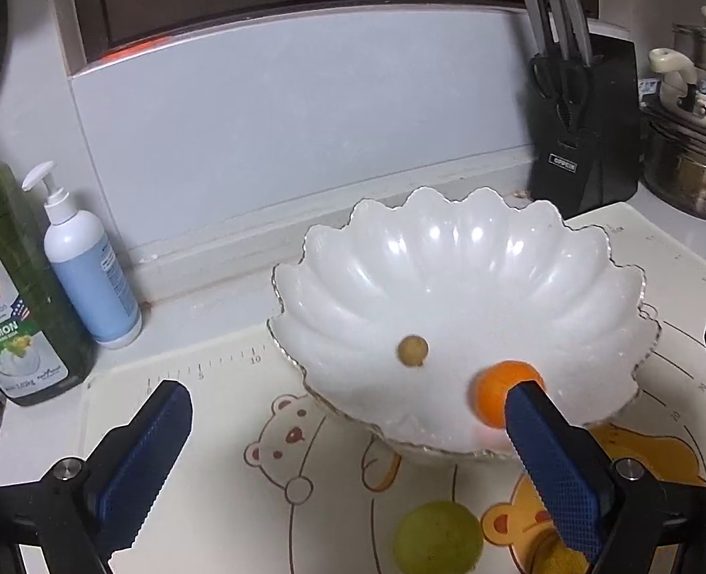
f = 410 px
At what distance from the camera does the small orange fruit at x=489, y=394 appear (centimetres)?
The camera is 24.8 centimetres from the small orange fruit at x=489, y=394.
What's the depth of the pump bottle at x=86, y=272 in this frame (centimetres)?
Depth: 29.4 centimetres.
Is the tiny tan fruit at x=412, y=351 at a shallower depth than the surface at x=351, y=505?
no
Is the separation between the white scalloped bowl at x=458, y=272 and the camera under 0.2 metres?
no
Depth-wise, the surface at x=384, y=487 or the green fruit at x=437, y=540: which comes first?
Pretty sure it's the green fruit at x=437, y=540.
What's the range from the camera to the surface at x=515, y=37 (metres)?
About 0.407 metres from the camera.
